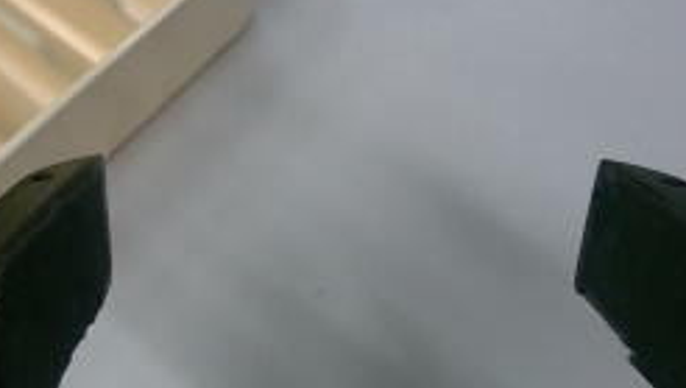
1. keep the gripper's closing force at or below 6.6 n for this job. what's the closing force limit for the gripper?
6.6 n
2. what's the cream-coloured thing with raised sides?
it looks like a tray or shallow box, only partly in view.
3. From where this photo was taken, how far away is the spot at column 224, row 174?
207 millimeters
4. Say the depth of the spot at column 46, row 367.
73 millimeters
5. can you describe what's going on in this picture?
two dark gripper fingers stick in from the left and right edges over a plain greyish surface with soft shadows on it. a cream-coloured tray or box with ridges or compartments inside is partly visible in the top left corner. nothing is held between the fingers.
6. In this image, is the tray at column 154, row 68 over 440 millimeters away from the camera?
no
7. The spot at column 497, row 341 or the spot at column 450, row 40, farther from camera?
the spot at column 450, row 40
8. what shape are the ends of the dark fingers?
blocky and angular, with sloped tops
